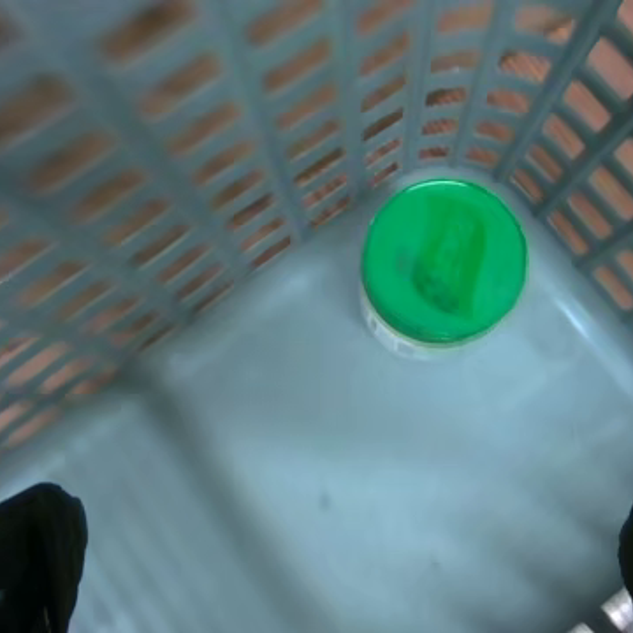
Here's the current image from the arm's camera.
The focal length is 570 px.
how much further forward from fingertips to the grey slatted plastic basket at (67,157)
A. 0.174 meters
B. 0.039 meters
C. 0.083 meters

C.

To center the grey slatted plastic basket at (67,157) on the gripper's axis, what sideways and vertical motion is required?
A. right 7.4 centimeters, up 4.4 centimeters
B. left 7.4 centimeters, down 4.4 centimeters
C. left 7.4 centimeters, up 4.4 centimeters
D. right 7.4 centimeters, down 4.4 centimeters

C.

